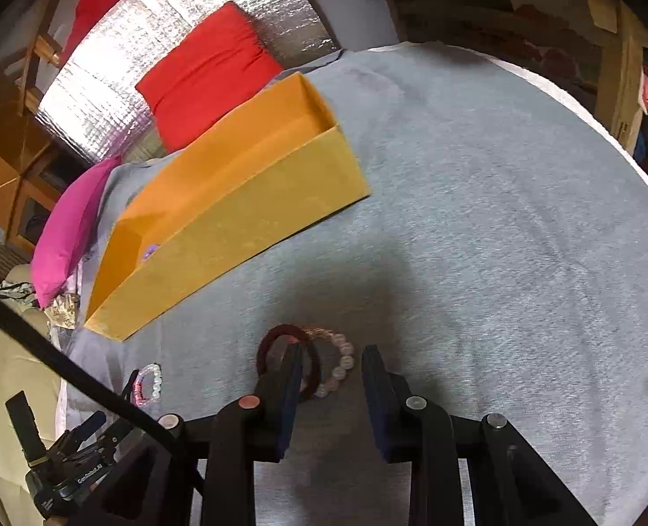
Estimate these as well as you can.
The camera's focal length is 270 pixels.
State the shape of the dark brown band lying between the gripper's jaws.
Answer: A round ring
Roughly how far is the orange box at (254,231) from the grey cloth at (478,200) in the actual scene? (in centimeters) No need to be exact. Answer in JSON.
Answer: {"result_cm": 16}
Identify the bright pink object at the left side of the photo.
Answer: It is a pink cushion.
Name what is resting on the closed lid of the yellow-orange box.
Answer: Nothing; the box is open, with no lid
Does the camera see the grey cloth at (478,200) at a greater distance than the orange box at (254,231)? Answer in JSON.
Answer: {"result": false}
